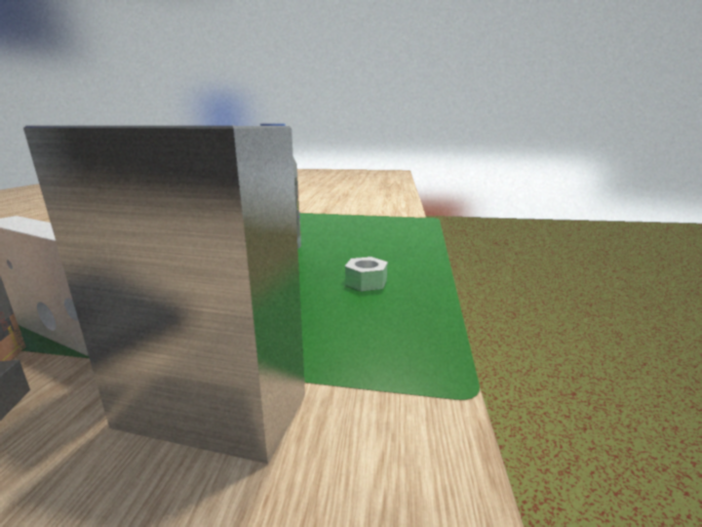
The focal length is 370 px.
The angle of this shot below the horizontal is 20°.
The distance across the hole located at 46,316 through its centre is 2 cm.
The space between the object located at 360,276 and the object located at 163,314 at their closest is 15 cm.
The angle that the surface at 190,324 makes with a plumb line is 0°.
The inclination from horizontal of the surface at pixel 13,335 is 90°.
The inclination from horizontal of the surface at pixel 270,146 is 90°.
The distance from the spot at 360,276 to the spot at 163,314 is 22 cm.
